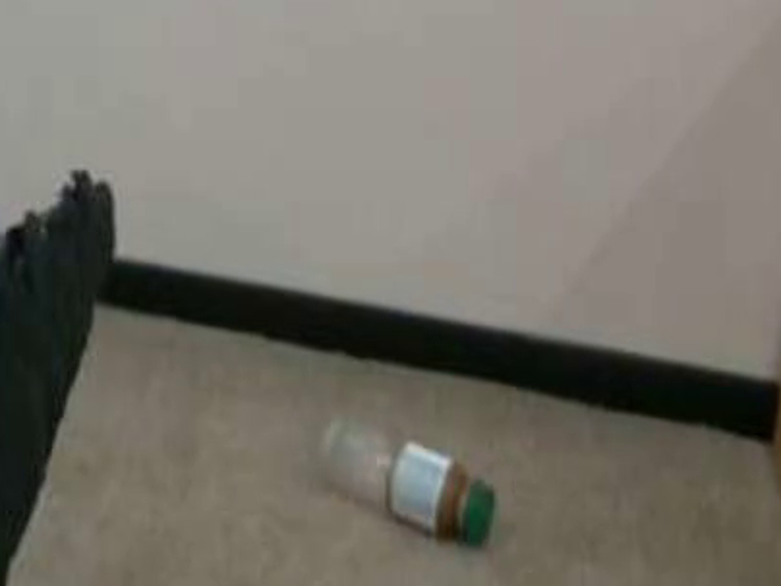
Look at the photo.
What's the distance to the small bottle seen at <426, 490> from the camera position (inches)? About 33.3 in.
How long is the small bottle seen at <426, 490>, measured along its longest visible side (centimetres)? About 18.1 cm.
